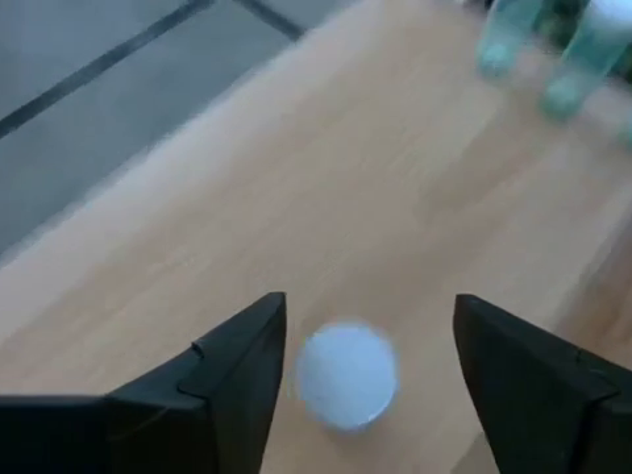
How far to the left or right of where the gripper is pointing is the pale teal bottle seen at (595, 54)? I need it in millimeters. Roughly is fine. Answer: 108 millimeters right
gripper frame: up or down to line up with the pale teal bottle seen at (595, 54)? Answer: up
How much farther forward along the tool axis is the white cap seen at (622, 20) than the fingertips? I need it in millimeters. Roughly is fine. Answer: around 98 millimeters
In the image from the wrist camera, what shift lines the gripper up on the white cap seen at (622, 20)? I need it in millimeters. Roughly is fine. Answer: 106 millimeters right, 81 millimeters up
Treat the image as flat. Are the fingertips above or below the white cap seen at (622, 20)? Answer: below
